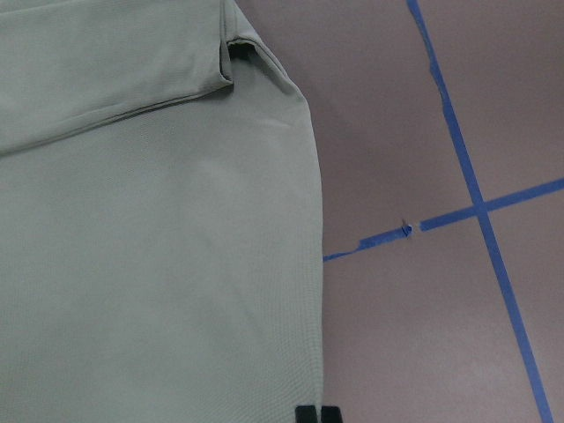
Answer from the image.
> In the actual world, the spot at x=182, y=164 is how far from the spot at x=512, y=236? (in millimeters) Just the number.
327
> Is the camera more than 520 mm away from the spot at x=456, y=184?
Nope
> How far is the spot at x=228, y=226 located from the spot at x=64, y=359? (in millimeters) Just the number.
215
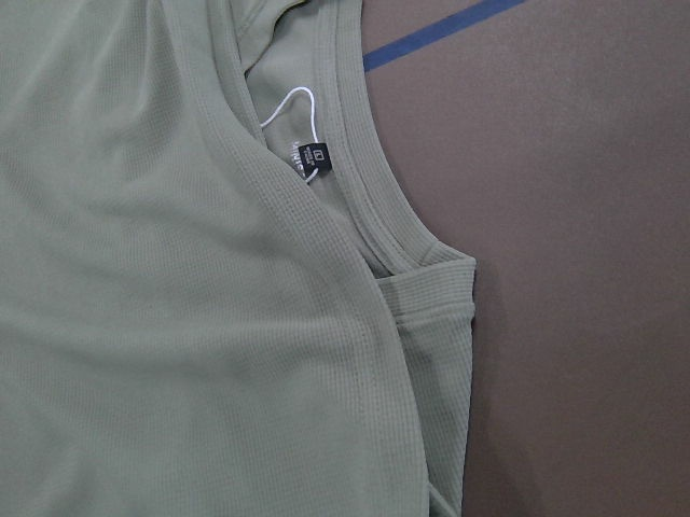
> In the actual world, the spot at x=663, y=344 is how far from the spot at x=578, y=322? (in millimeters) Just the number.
30
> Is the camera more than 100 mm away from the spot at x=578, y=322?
Yep
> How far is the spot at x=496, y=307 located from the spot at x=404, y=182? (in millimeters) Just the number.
73
